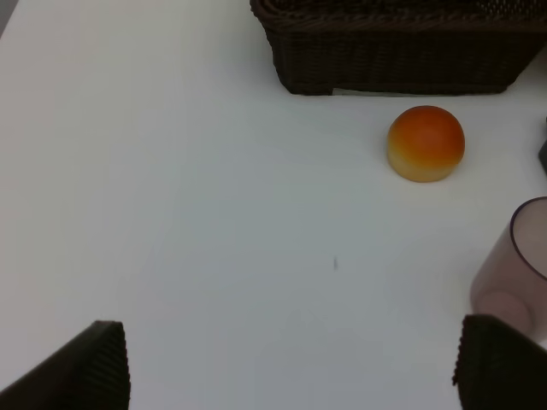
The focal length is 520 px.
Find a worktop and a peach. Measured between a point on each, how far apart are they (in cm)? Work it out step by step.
Worktop: at (213, 213), depth ≈ 44.3 cm
Peach: at (426, 142), depth ≈ 44.0 cm
Offset across the image ≈ 19.0 cm
Depth offset = 44.3 - 44.0 = 0.3 cm
Total distance = √(offset across the image² + depth offset²) = √(19.0² + 0.3²) = 19.0 cm
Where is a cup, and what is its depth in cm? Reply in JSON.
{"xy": [516, 266], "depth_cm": 31.0}
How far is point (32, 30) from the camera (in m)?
0.585
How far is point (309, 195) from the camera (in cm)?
45.6
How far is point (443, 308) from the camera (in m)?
0.394
